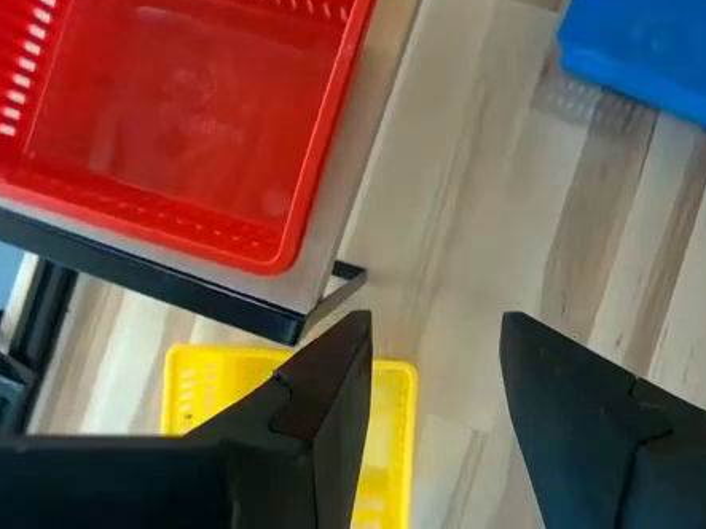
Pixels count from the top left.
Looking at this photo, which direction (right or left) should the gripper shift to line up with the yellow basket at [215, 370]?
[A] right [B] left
B
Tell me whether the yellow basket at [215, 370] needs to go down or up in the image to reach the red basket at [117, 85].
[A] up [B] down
A
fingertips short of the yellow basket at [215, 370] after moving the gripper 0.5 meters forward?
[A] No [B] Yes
A
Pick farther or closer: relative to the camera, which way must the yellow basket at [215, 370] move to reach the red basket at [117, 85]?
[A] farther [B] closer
B
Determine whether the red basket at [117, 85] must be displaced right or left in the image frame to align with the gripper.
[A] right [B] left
A
